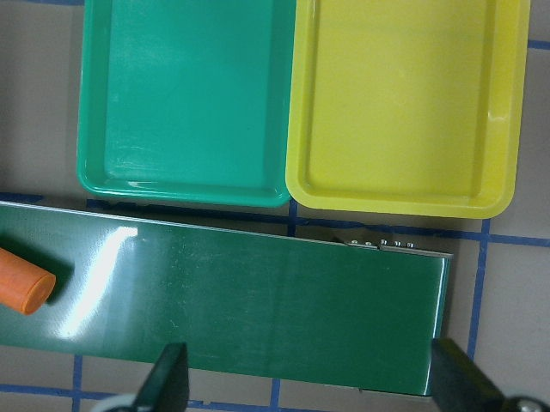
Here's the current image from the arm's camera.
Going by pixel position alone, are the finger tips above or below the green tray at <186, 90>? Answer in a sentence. The finger tips appear below the green tray at <186, 90> in the picture.
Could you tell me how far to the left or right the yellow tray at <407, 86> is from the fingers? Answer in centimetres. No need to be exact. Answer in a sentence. The side-to-side move that centers the gripper on the yellow tray at <407, 86> is 15 centimetres to the right.
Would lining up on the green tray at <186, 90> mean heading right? No.
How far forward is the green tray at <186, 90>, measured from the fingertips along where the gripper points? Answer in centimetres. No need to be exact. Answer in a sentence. The approach depth from the fingertips to the green tray at <186, 90> is about 33 centimetres.
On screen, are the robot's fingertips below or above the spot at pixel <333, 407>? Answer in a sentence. The robot's fingertips appear above the spot at pixel <333, 407> in the image.
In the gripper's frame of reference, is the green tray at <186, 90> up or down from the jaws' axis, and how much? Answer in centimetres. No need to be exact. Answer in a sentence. In the wrist camera image, the vertical offset of the green tray at <186, 90> from the gripper's pointing line is 17 centimetres up.
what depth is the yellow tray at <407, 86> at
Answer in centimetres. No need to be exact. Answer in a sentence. The picture puts the yellow tray at <407, 86> at a depth of 48 centimetres.
